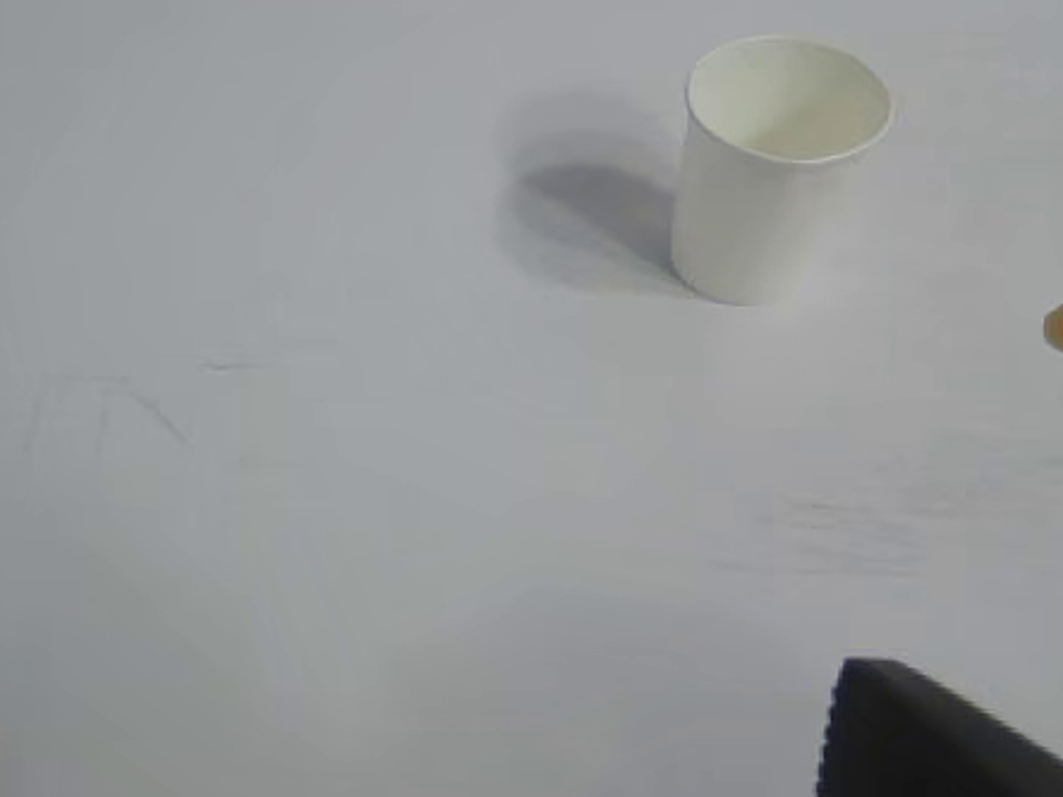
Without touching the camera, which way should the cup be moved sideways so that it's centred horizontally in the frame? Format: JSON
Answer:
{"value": "left"}
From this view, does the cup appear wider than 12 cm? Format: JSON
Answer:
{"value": false}
